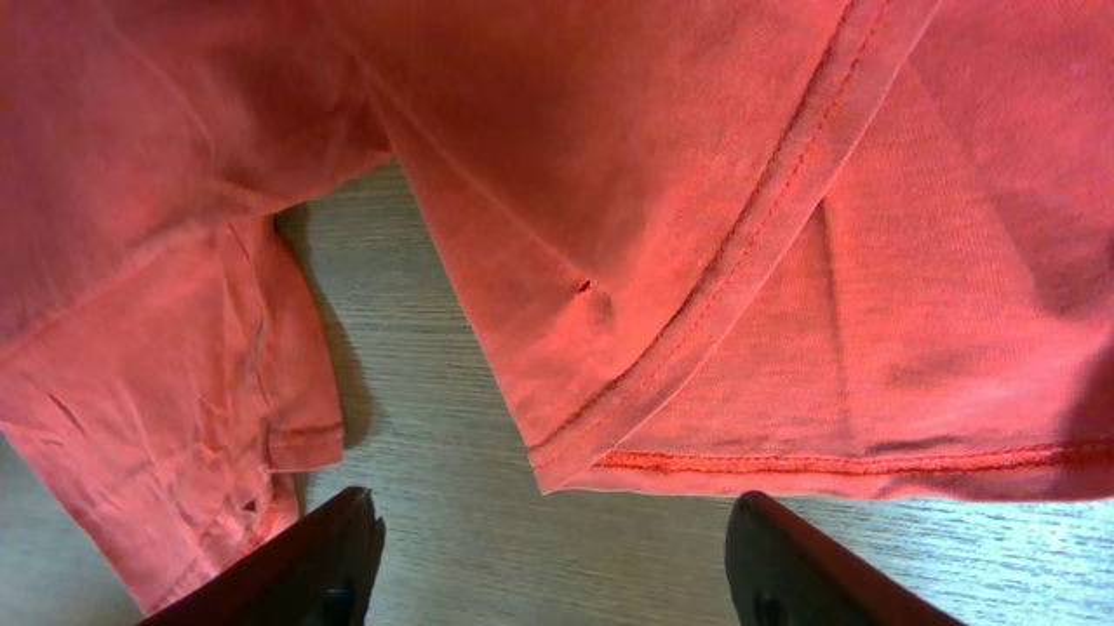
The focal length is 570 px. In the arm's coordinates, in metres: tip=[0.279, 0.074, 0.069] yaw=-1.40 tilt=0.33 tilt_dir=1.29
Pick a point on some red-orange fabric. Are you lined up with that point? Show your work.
Red-orange fabric: at (763, 197)
Where the gripper would land: (631, 356)
Gap right in the picture: about 0.032 m
Gap up in the picture: about 0.047 m
Picture right, in the arm's axes = (cos(yaw), sin(yaw)) = (cos(-1.40), sin(-1.40)) = (0.170, -0.985)
Picture up, in the arm's axes = (-sin(yaw), cos(yaw)) = (0.985, 0.170)
Move = gap right * picture right + gap up * picture up = 0.032 * (0.170, -0.985) + 0.047 * (0.985, 0.170) = (0.052, -0.024) m
Target = tip + move = (0.279, 0.074) + (0.052, -0.024) = (0.331, 0.050) m
Length of the move = sqrt(0.052^2 + (-0.024)^2) = 0.057 m
Lined up (within 0.02 m)? 0.057 >= 0.02, so no
